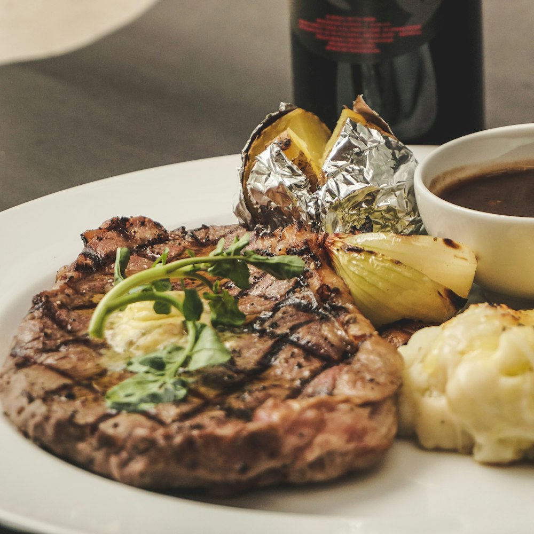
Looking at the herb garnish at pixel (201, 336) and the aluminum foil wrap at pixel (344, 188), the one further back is the aluminum foil wrap.
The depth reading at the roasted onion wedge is 38 cm.
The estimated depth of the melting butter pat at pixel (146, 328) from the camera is 35 cm.
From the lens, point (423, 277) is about 38 cm away.
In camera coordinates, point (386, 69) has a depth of 52 cm.
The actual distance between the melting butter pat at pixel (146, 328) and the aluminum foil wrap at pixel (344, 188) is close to 11 cm.
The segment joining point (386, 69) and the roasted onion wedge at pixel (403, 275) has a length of 16 cm.
